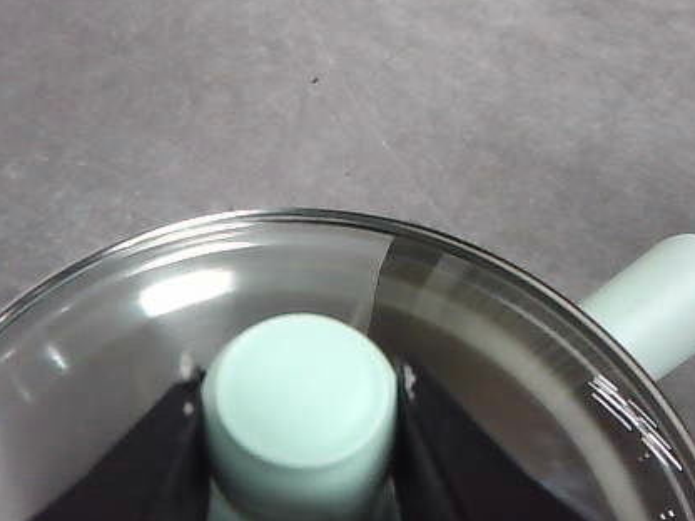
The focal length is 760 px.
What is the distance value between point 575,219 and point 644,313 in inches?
7.62

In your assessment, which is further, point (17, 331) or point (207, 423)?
point (17, 331)

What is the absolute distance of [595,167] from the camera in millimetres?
439

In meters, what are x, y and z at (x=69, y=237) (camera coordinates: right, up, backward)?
(-0.142, 0.011, -0.381)

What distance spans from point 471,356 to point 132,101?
33.0cm

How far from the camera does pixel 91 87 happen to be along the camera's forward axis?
0.46 meters

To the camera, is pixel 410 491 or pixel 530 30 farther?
pixel 530 30

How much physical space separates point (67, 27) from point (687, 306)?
17.30 inches

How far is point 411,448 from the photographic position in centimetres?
10.4

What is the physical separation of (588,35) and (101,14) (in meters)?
0.34

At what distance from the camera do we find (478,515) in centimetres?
8.2

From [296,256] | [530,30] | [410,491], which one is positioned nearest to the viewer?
[410,491]

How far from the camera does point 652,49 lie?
52.2 centimetres

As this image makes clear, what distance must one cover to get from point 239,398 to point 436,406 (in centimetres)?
2.8

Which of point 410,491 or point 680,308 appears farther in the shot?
point 680,308

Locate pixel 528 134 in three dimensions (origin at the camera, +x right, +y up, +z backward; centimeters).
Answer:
(10.8, 7.5, -45.5)

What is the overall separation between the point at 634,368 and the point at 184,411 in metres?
0.12

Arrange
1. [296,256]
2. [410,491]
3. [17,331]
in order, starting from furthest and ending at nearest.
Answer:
[296,256] → [17,331] → [410,491]

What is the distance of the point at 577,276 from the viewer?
38.5 cm

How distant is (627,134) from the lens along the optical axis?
0.46m

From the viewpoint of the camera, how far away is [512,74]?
1.625 feet

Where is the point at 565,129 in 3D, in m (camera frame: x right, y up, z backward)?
(0.131, 0.079, -0.461)

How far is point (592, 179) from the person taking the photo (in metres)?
0.43
